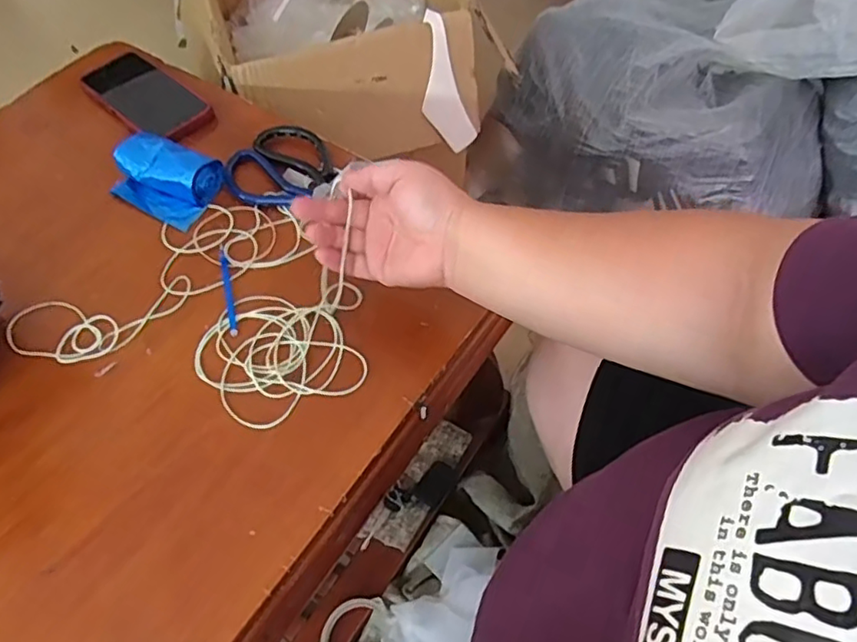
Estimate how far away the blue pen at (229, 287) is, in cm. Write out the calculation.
Edges: (222, 249), (234, 335)
Physical span parallel to the image plane ~ 7.8 cm
Span in pixels = sqrt((234 - 222)**2 + (335 - 249)**2) = 87 px
Focal length ~ 600 px
Depth = focal length * physical span / span in pixels = 600 * 7.8 / 87 = 53.8 cm
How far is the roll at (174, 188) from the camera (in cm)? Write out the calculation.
Edges: (115, 147), (216, 196)
Physical span parallel to the image plane ~ 11.3 cm
Span in pixels = sqrt((216 - 115)**2 + (196 - 147)**2) = 112 px
Depth = focal length * physical span / span in pixels = 600 * 11.3 / 112 = 60.5 cm
